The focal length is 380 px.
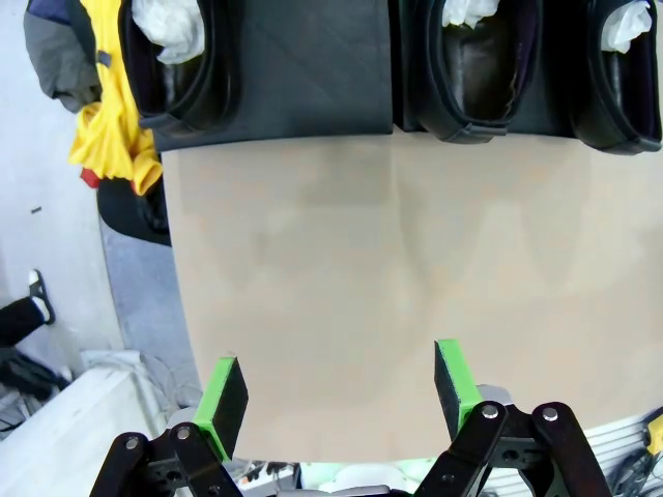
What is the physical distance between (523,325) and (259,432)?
13.76 inches

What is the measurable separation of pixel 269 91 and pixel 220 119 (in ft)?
0.172

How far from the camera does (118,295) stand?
1.425 meters

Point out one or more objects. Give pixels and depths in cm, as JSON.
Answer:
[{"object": "stand", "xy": [301, 67], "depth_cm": 27.6}]

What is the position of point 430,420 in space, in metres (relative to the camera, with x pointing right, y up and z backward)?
(0.118, -0.203, -0.420)

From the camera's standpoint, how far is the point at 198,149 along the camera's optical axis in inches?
14.59

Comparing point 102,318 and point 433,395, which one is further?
point 102,318

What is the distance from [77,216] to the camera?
1.368m

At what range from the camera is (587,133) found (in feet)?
0.772

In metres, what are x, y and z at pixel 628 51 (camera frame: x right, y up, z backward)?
(0.223, 0.154, -0.189)

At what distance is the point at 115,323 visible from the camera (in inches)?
57.54

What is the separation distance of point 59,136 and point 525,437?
1.844m

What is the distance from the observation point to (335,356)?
1.344 ft

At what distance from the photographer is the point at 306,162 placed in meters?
0.365

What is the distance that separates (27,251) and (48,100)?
746mm

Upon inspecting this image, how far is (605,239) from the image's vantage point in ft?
1.159

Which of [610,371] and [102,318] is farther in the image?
[102,318]

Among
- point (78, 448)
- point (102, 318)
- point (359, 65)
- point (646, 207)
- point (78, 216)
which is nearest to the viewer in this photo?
point (359, 65)
